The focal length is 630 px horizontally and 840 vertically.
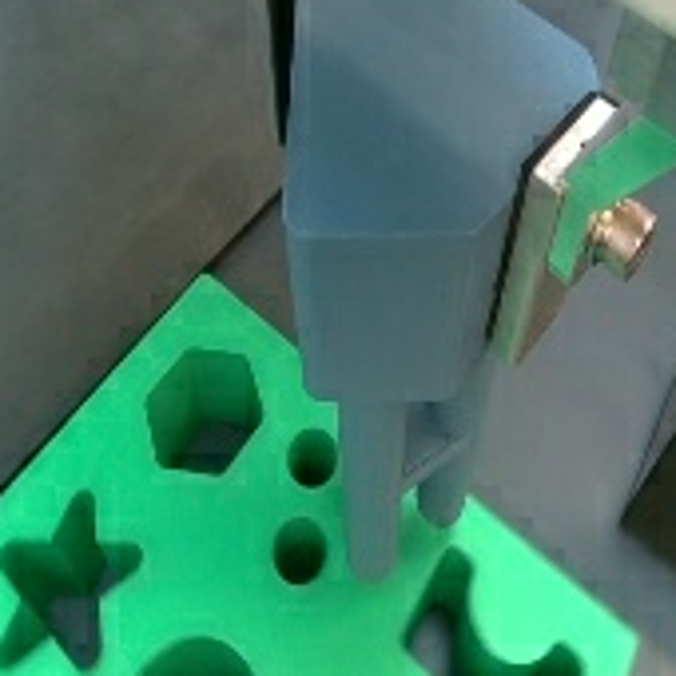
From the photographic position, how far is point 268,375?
284mm

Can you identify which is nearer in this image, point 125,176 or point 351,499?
point 351,499

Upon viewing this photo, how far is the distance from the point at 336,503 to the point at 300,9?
0.159 metres

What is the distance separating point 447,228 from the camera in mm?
113

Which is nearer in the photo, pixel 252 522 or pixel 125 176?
pixel 252 522

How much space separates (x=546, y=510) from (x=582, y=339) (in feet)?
0.292

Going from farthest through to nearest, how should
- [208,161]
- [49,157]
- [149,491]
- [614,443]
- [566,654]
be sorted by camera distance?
[208,161] > [614,443] > [49,157] > [149,491] > [566,654]

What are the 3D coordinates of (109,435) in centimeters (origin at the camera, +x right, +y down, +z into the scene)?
(-9.8, 3.1, 27.0)

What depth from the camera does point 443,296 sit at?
0.411ft

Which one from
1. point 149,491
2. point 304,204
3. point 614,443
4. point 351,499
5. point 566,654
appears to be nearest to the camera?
point 304,204

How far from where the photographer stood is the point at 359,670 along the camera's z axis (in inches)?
8.89

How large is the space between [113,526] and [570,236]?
0.203 meters

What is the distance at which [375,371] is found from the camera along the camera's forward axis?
0.141 meters

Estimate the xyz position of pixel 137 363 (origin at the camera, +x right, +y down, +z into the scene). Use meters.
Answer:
(-0.092, 0.009, 0.289)

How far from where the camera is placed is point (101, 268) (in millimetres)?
331

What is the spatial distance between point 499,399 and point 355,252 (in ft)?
0.797

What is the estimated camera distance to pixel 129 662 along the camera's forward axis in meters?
0.228

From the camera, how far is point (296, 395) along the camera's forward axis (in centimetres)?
27.9

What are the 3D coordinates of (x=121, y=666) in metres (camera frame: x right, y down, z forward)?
(-0.078, 0.089, 0.227)

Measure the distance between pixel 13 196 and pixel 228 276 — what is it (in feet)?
0.415

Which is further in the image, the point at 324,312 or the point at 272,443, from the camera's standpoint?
the point at 272,443

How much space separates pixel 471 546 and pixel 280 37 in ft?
0.548

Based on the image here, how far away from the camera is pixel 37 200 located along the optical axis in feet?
0.963
